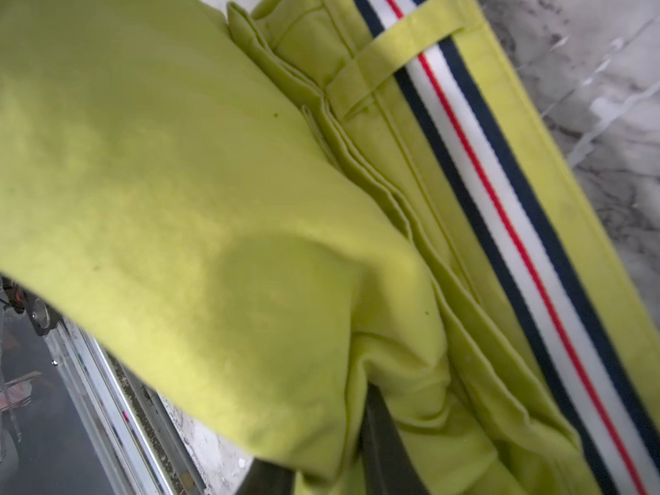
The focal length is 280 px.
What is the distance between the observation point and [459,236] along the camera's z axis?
0.108m

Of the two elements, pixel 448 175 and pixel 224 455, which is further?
pixel 224 455

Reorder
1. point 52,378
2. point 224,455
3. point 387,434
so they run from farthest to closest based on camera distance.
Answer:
point 52,378 > point 224,455 > point 387,434

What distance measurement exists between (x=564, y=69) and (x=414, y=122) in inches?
1.84

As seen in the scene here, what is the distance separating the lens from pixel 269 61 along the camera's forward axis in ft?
0.380

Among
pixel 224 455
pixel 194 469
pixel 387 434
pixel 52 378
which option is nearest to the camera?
pixel 387 434

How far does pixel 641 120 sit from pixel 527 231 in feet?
0.136

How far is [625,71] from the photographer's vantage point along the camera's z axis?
86mm

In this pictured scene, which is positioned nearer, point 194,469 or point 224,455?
point 224,455

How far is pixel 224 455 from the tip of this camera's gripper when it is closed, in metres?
0.152

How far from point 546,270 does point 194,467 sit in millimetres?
295

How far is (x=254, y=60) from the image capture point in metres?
0.118

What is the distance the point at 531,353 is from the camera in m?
0.108

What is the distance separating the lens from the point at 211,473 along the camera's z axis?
0.205 m

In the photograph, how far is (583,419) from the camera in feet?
0.345

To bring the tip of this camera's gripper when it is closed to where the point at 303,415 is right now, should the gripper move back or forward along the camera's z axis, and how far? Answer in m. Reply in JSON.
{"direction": "back", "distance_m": 0.025}

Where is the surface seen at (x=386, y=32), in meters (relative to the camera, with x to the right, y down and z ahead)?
(0.020, -0.072, 0.100)

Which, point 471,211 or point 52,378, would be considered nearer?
point 471,211

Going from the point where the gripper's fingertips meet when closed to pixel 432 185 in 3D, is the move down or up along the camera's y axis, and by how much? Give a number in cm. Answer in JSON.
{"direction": "up", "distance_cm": 7.2}

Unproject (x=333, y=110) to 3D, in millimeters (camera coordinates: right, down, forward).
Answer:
(1, -53, 114)

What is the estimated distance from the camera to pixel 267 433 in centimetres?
6.7

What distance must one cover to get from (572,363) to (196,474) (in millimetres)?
286

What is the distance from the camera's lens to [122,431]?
0.262 metres

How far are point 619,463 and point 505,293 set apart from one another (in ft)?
0.217

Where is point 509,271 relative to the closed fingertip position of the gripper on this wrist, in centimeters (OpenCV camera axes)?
(6.8, -4.2, 0.9)

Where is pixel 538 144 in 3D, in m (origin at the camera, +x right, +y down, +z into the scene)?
(0.069, -0.032, 0.094)

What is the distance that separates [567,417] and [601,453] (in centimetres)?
1.5
